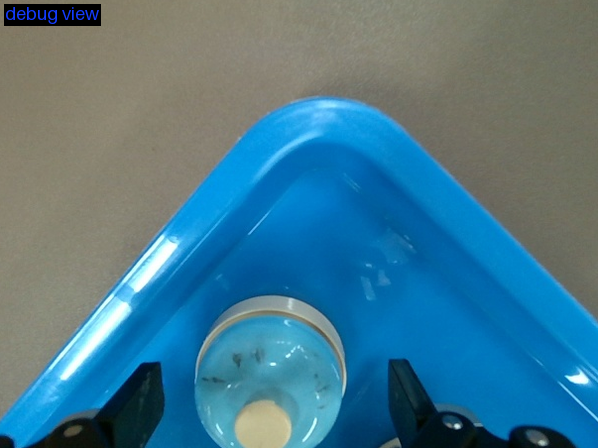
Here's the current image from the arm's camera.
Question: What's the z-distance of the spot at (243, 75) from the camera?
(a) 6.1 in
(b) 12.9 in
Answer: a

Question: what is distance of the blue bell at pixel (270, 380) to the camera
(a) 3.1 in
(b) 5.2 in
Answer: b

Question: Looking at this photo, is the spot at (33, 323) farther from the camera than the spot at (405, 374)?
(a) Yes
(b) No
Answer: a

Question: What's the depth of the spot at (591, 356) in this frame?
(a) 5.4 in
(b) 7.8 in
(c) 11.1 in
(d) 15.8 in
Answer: a

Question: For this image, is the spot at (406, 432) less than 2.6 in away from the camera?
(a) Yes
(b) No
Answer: b

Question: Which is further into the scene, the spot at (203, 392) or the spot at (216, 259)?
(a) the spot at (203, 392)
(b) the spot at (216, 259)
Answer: b

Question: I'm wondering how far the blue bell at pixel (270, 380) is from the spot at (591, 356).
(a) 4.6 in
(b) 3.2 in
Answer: a

